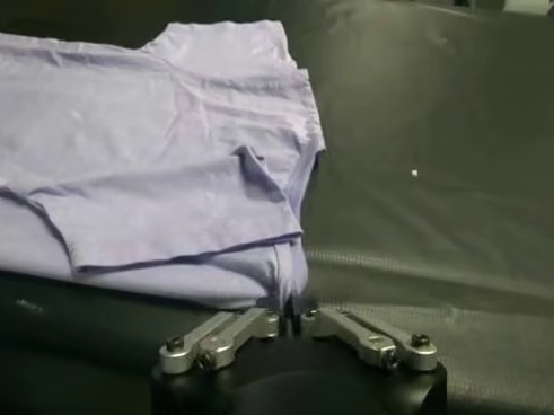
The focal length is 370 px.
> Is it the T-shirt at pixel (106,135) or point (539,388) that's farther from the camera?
The T-shirt at pixel (106,135).
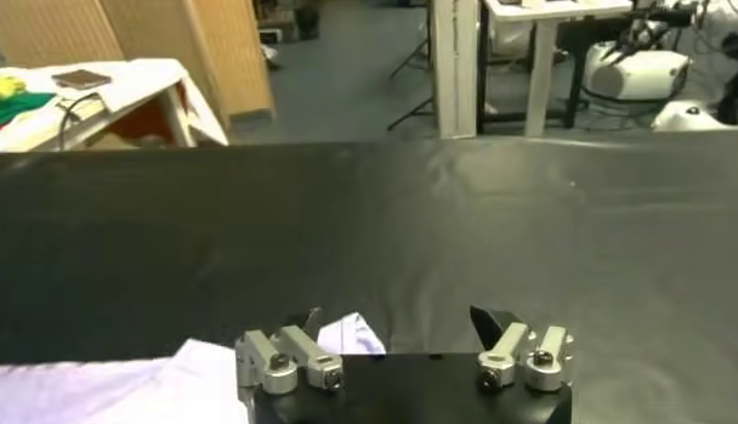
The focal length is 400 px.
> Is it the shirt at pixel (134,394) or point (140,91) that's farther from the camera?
Point (140,91).
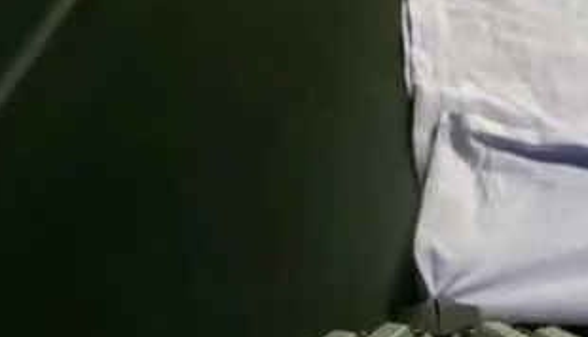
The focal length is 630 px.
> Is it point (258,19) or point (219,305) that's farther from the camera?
Point (258,19).
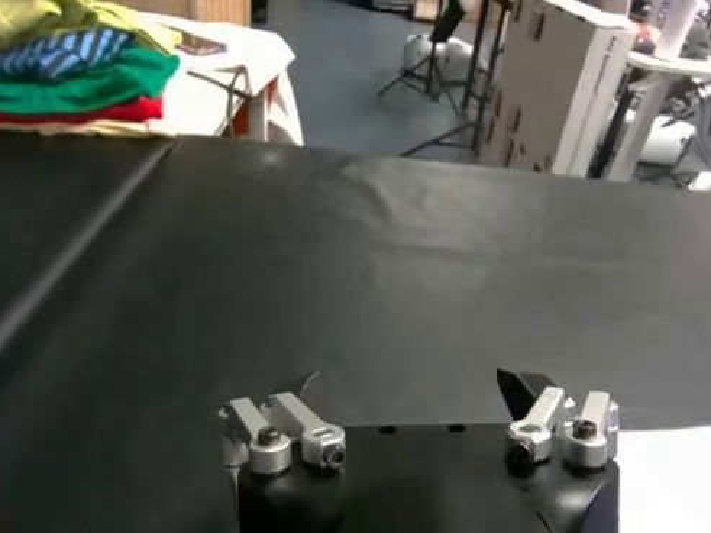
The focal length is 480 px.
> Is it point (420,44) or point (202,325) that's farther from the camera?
Point (420,44).
